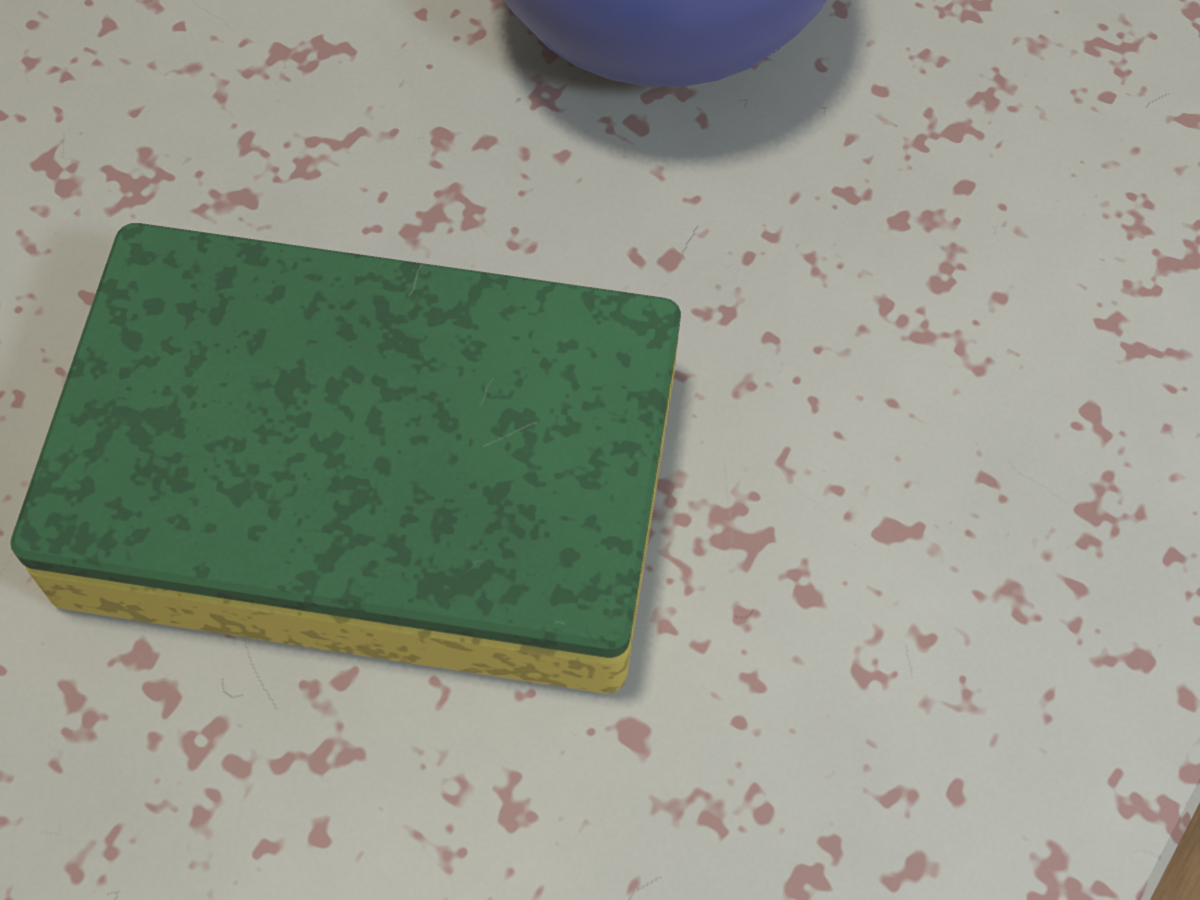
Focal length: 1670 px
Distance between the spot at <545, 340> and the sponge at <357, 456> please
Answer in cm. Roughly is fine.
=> 4cm
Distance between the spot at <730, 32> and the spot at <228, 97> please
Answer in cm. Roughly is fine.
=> 10cm
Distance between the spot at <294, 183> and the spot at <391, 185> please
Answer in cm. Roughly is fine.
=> 2cm
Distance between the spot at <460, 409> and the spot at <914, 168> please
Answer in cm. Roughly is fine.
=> 11cm
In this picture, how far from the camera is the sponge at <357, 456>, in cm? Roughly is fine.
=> 27cm
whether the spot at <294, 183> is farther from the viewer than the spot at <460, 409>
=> yes
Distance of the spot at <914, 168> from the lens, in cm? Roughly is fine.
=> 32cm
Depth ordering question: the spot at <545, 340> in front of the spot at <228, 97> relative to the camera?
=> yes
